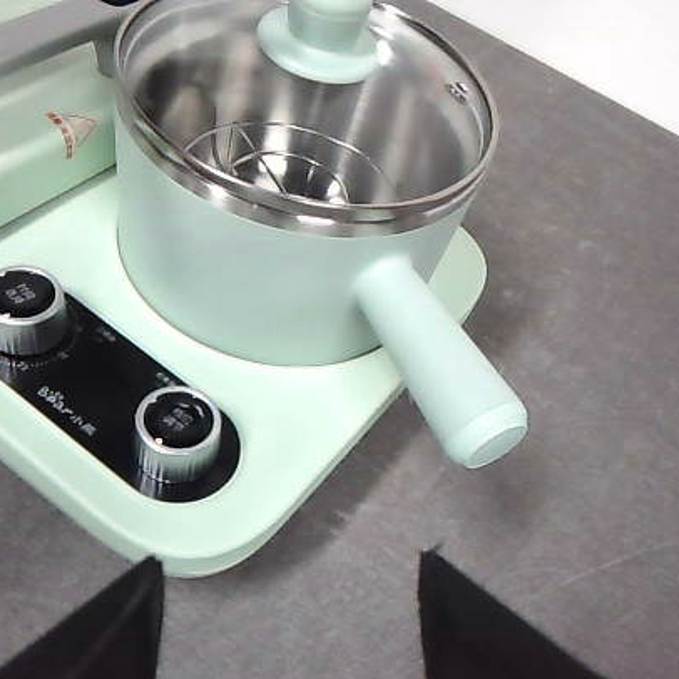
Tell me how much farther the gripper must advance to line up with the knob located at (178, 422). Use metres. Roughly is fine. Number only.

0.16

Estimate how far the knob located at (178, 422) sits to the left or right of the gripper tips. Use metres. Roughly is fine. Number only. Use signs: + is left.

0.04

